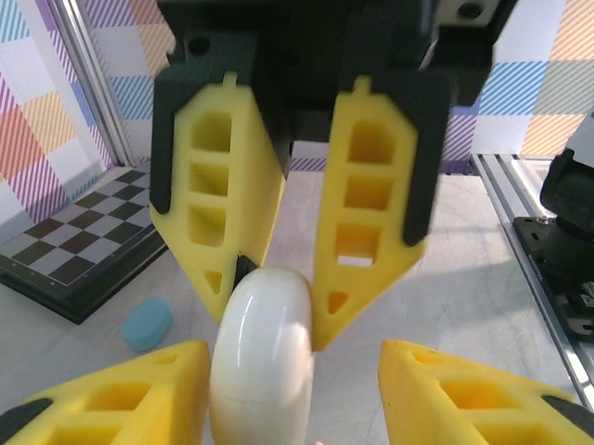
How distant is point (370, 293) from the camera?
0.276ft

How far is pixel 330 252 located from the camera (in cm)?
8.3

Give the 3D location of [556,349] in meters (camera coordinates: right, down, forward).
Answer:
(0.256, 0.121, 0.348)

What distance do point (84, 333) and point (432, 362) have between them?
17.11 inches

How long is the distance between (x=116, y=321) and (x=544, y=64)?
0.733 meters

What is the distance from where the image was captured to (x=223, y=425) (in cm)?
7.0

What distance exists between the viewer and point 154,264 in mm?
496

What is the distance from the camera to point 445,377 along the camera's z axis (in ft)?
0.221

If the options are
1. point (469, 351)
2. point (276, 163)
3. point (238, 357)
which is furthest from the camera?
point (469, 351)

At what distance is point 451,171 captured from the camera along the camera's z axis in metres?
0.711

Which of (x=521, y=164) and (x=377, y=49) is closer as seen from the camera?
(x=377, y=49)

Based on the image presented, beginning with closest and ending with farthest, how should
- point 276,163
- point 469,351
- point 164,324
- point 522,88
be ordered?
point 276,163
point 469,351
point 164,324
point 522,88

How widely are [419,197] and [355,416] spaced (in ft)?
0.952

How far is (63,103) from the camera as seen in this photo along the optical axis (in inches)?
26.64

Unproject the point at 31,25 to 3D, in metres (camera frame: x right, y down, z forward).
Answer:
(-0.437, -0.333, 0.606)

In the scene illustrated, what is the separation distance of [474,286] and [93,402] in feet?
1.434

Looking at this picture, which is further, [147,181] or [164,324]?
[147,181]

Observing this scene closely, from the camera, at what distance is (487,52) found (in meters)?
0.106

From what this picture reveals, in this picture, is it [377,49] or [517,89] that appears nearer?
[377,49]

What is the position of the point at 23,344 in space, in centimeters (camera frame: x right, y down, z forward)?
(-29.8, 13.5, 40.1)

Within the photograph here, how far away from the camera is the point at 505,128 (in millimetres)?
649

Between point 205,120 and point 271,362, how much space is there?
0.060 meters

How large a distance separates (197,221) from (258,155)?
0.025m
